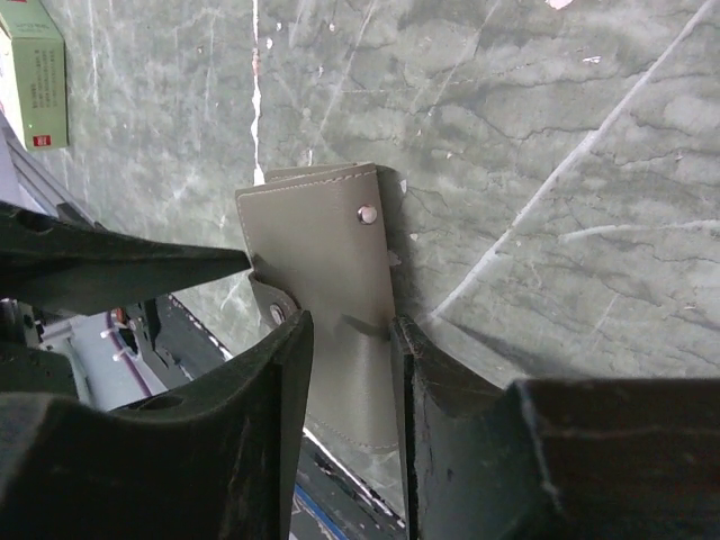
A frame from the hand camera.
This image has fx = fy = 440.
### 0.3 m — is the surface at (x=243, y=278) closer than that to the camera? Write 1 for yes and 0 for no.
1

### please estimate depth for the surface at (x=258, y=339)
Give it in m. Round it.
0.26 m from the camera.

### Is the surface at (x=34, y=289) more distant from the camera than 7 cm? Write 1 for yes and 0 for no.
1

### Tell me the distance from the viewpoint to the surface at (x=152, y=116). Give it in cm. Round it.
Approximately 26 cm.

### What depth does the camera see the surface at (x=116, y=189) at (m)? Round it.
It's roughly 0.35 m from the lens.

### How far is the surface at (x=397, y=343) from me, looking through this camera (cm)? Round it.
Approximately 11 cm.

